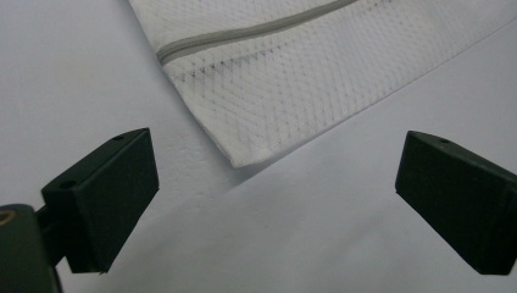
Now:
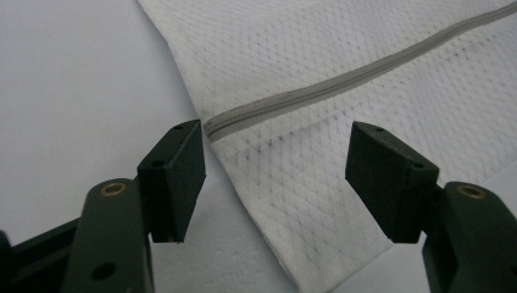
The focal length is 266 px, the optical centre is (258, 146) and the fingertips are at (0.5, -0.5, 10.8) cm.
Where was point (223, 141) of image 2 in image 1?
[173, 63]
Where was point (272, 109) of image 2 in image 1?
[215, 40]
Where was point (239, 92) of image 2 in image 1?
[187, 28]
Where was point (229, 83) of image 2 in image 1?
[178, 22]
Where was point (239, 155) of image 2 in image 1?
[185, 74]
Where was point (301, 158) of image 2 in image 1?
[240, 79]
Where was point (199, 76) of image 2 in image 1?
[152, 17]
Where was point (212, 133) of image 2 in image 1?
[163, 58]
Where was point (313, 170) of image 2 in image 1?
[250, 88]
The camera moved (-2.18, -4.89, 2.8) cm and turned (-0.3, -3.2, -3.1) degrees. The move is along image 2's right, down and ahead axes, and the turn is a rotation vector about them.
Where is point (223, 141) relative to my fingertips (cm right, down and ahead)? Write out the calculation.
Same point in image 1: (173, 63)
Lens distortion: small
Corrected for the turn = (173, 63) rotated by (0.3, 3.2, 3.1) degrees = (194, 59)
Shift in y = 59 - 141 = -82 px
Pixels from centre = 59 - 146 = -87 px
Depth = (focal length * move down - pixels from centre * move ahead) / shift = (266 * (-4.89) - (-87) * 2.8) / (-82) = (-1300.74 - (-243.6)) / (-82) = -1057.14 / (-82) = 12.9 cm
Right of the camera = (x - centre x) * depth / focal length = (223 - 258) * 12.9 / 266 = -1.7 cm
Down from the camera = (y - centre y) * depth / focal length = (141 - 146) * 12.9 / 266 = -0.2 cm
From the fingertips = (right, down, depth) - fingertips = (-1.7, -0.2, 12.9) - (0.5, -0.5, 10.8) = (-2.2, 0.3, 2.1) cm
Between the fingers? no
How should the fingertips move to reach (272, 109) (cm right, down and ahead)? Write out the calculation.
Same point in image 1: (215, 40)
Lens distortion: small
Corrected for the turn = (215, 40) rotated by (0.3, 3.2, 3.1) degrees = (236, 37)
Shift in y = 37 - 109 = -72 px
Pixels from centre = 37 - 146 = -109 px
Depth = (focal length * move down - pixels from centre * move ahead) / shift = (266 * (-4.89) - (-109) * 2.8) / (-72) = (-1300.74 - (-305.2)) / (-72) = -995.54 / (-72) = 13.8 cm
Right of the camera = (x - centre x) * depth / focal length = (272 - 258) * 13.8 / 266 = 0.7 cm
Down from the camera = (y - centre y) * depth / focal length = (109 - 146) * 13.8 / 266 = -1.9 cm
From the fingertips = (right, down, depth) - fingertips = (0.7, -1.9, 13.8) - (0.5, -0.5, 10.8) = (0.2, -1.4, 3.0) cm
Between the fingers? no
